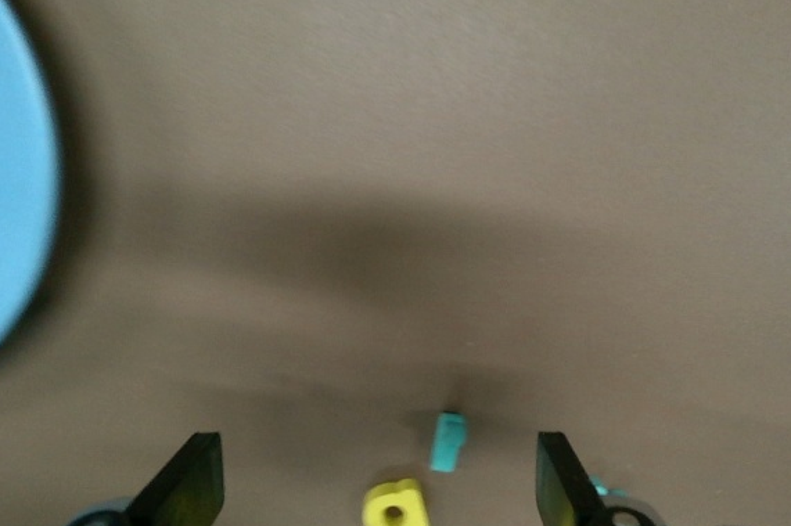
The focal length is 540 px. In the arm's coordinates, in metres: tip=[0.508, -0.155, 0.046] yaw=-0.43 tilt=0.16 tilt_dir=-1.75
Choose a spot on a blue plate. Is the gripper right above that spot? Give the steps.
Blue plate: at (11, 134)
Where the gripper would land: (383, 362)
Error right in the picture ≈ -0.124 m
Error up in the picture ≈ 0.094 m
Picture right, in the arm's axes = (cos(yaw), sin(yaw)) = (cos(-0.43), sin(-0.43)) = (0.909, -0.417)
Picture up, in the arm's axes = (-sin(yaw), cos(yaw)) = (0.417, 0.909)
Move = error right × picture right + error up × picture up = -0.124 × (0.909, -0.417) + 0.094 × (0.417, 0.909) = (-0.074, 0.137) m
Target = tip + move = (0.508, -0.155) + (-0.074, 0.137) = (0.434, -0.018) m
Distance to move = √((-0.074)² + 0.137²) = 0.156 m
Lined up (within 0.02 m)? 0.156 ≥ 0.02, so no
